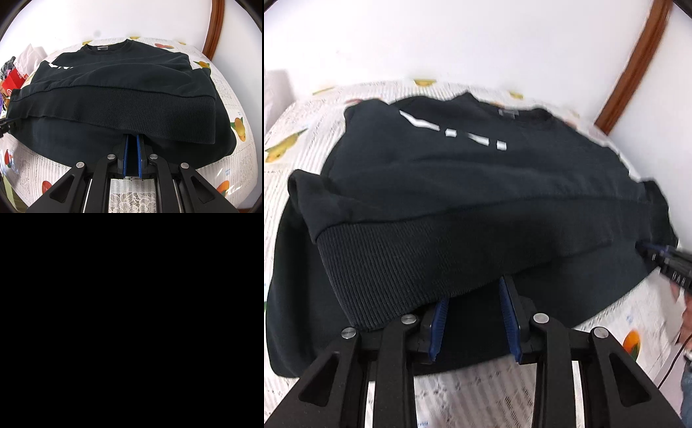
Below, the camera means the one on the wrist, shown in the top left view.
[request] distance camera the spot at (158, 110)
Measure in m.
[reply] Seen from the camera, the spot at (158, 110) lies at a depth of 0.106 m.
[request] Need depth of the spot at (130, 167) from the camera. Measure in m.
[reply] The camera sees the spot at (130, 167) at a depth of 0.109 m.
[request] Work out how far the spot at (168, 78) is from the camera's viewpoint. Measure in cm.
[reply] Looking through the camera, the spot at (168, 78) is about 12.3 cm away.
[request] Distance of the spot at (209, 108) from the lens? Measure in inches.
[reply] The distance between the lens and the spot at (209, 108) is 3.5 in.
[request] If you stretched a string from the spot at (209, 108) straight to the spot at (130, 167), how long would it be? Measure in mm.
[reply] From the spot at (209, 108) to the spot at (130, 167) it is 116 mm.
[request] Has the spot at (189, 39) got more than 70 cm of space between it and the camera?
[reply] no
